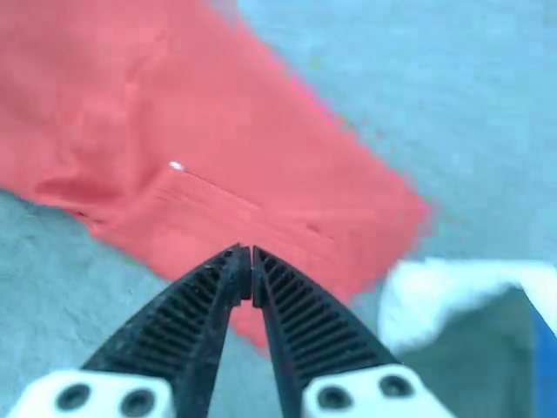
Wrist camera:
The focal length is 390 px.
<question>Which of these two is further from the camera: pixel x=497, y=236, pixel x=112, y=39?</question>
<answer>Pixel x=497, y=236.</answer>
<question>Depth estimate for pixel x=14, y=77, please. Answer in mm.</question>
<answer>About 210mm.</answer>
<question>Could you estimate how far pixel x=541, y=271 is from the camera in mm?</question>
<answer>About 285mm.</answer>
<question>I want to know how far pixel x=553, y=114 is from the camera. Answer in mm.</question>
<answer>About 264mm.</answer>
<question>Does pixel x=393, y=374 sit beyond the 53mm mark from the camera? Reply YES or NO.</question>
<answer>YES.</answer>
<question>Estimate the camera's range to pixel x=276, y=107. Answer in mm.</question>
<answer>About 234mm.</answer>
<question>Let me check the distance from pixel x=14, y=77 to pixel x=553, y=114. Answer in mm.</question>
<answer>About 329mm.</answer>
